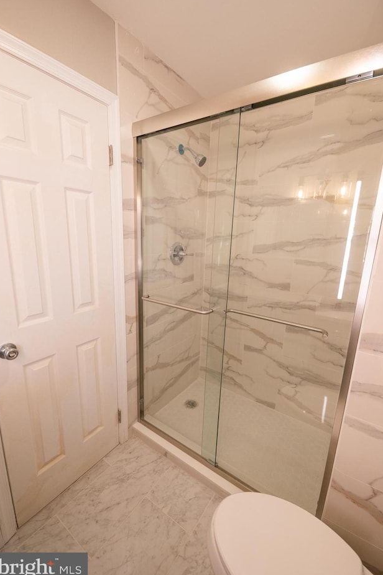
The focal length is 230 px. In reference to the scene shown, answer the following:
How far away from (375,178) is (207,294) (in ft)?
3.99

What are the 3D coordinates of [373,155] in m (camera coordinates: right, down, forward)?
(1.06, -0.77, 1.34)

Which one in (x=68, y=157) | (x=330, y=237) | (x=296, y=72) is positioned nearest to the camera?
(x=296, y=72)

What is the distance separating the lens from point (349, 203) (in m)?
1.45

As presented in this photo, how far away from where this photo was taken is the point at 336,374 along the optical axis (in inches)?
62.6

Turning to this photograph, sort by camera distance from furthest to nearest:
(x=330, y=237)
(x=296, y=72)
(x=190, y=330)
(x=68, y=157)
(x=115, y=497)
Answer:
(x=190, y=330) → (x=330, y=237) → (x=115, y=497) → (x=68, y=157) → (x=296, y=72)

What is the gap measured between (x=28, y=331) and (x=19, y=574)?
961mm

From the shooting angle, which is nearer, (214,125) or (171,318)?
(214,125)

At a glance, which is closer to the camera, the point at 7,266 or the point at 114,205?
the point at 7,266

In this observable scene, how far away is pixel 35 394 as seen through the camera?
106 centimetres

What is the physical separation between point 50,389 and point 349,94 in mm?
2326

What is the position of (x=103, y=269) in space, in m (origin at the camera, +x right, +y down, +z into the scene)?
(-0.48, -0.10, 1.25)

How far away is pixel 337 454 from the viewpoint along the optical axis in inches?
36.1

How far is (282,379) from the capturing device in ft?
6.00

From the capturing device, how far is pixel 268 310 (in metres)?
1.83

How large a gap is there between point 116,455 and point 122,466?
91mm

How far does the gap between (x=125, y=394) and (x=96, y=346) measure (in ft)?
1.44

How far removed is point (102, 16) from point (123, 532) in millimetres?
2421

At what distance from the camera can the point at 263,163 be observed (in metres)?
1.68

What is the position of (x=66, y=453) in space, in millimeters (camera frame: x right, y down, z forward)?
(-674, 892, 1233)

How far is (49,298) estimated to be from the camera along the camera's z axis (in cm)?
105

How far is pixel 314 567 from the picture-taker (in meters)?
0.68

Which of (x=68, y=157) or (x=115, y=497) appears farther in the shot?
(x=115, y=497)
